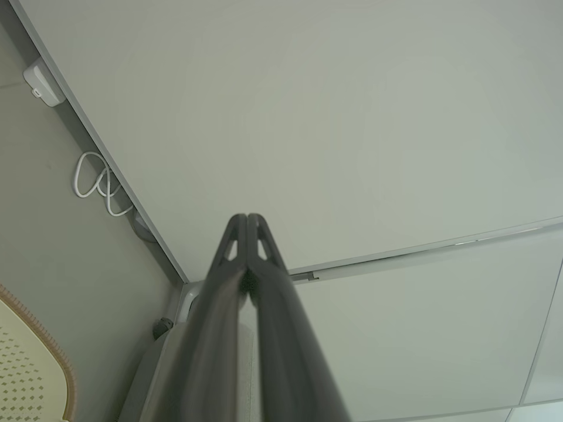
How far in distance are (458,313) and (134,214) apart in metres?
1.14

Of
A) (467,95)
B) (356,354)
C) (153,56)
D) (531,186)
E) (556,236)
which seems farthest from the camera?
(356,354)

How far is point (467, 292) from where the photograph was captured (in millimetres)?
981

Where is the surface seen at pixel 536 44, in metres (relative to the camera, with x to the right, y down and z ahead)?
(0.519, -0.338, 0.585)

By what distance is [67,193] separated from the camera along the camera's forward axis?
622 mm

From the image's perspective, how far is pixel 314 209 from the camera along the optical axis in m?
0.80

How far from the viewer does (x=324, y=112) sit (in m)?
0.65

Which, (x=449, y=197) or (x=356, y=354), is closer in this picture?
(x=449, y=197)

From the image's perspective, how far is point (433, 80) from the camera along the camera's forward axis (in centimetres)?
62.3

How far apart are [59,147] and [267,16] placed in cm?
55.7

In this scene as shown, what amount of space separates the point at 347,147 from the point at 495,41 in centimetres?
35.2

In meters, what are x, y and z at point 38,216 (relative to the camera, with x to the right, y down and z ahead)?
(-0.499, 0.012, 0.536)

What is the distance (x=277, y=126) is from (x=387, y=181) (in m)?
0.32

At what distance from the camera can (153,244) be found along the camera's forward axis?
36.47 inches

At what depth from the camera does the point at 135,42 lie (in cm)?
55.1

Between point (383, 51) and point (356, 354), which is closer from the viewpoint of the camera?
point (383, 51)

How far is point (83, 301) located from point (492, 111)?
1.02 m

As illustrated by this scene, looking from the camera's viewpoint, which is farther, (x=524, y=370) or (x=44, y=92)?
(x=524, y=370)

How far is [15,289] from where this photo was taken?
46.1 cm

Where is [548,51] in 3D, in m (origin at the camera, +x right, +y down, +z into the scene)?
(0.548, -0.328, 0.592)

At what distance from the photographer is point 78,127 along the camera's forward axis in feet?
2.29

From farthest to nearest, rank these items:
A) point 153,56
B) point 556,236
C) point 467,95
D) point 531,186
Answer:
point 556,236, point 531,186, point 467,95, point 153,56

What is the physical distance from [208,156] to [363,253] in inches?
21.49
